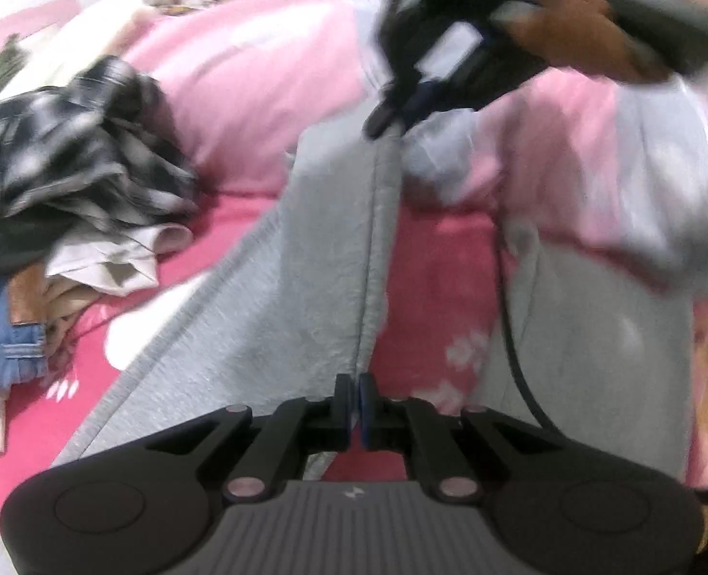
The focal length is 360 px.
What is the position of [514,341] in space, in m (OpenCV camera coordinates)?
(0.118, 0.039, 0.242)

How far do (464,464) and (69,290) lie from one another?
1.172ft

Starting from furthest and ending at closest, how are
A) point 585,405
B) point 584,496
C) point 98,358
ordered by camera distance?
point 98,358, point 585,405, point 584,496

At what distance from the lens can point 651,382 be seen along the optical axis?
0.694 feet

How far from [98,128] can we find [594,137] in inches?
17.07

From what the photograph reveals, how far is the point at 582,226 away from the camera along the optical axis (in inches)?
10.66

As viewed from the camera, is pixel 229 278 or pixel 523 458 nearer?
pixel 523 458

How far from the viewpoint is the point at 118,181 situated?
0.821 ft

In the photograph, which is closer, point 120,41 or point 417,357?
point 417,357

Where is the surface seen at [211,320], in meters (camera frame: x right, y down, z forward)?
(-0.110, 0.025, 0.260)

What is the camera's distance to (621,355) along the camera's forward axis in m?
0.227

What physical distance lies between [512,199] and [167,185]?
325 mm

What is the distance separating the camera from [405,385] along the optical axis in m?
0.231

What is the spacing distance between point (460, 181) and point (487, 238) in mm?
57

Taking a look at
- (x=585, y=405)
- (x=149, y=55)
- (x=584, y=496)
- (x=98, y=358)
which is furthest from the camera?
(x=149, y=55)

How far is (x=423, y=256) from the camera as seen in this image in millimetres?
295

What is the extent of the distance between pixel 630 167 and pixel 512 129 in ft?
0.384

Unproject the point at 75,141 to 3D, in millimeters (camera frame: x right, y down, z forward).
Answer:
(-232, -124, 213)

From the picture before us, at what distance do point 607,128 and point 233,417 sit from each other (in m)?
0.345

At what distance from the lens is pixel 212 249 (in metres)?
0.321

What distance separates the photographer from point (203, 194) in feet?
1.198

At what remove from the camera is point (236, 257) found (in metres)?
0.300
